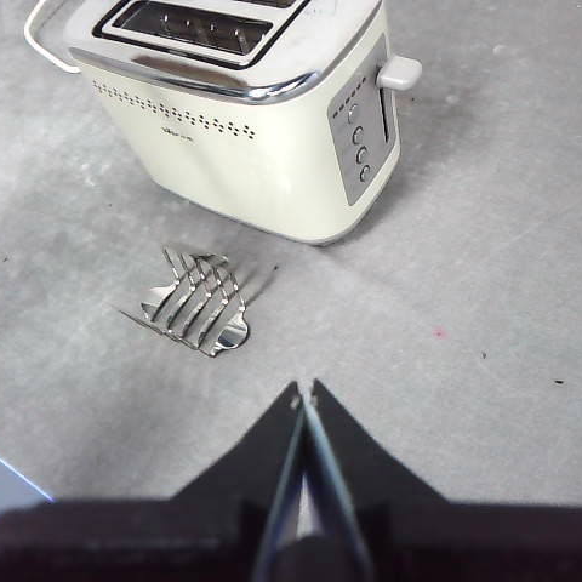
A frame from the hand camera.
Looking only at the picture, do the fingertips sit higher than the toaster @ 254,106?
No.

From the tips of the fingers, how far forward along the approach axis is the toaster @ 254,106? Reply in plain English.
Looking down the gripper's axis, the fingertips are behind the toaster @ 254,106 by 0.268 m.

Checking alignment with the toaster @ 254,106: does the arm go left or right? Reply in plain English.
Relative to my fingers, the toaster @ 254,106 is on my left.

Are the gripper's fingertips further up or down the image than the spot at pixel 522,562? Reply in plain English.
In the image, the gripper's fingertips appear further up.

